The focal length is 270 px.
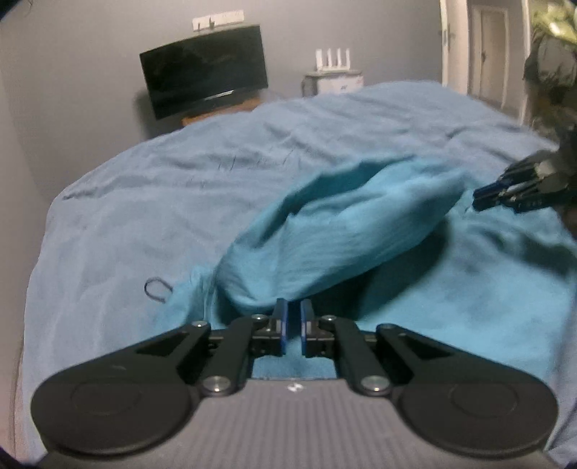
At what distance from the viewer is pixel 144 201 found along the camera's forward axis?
1.822 ft

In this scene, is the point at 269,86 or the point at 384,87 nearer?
the point at 384,87

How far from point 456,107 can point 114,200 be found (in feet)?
3.944

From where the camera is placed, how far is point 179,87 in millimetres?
1419

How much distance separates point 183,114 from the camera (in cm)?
162.5

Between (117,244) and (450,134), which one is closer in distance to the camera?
(117,244)

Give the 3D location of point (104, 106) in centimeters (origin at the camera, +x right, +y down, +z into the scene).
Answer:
(-134.9, -94.3, 139.1)

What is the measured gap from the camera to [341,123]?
30.70 inches

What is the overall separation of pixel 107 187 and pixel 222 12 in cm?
158.3

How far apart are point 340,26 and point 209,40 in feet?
3.514

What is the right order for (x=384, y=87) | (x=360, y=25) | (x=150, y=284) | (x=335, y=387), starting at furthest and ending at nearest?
(x=360, y=25) → (x=384, y=87) → (x=150, y=284) → (x=335, y=387)

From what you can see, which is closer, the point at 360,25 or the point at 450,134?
the point at 450,134

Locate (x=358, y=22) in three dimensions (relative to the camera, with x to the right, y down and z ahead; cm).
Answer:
(53.6, -180.1, 166.6)

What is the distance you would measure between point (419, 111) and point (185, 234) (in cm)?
86.7

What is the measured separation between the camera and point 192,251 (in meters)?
0.423

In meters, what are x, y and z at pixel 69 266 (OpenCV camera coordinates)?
(-0.463, 0.055, 0.411)

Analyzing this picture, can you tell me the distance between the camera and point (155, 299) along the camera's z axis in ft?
1.101

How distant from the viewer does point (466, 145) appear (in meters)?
0.637

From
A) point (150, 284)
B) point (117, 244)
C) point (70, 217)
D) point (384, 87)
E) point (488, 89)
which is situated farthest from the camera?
point (488, 89)

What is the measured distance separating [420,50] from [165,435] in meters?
2.989

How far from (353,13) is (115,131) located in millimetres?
2080

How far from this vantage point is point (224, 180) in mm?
575

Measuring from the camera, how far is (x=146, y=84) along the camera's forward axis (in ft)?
4.295
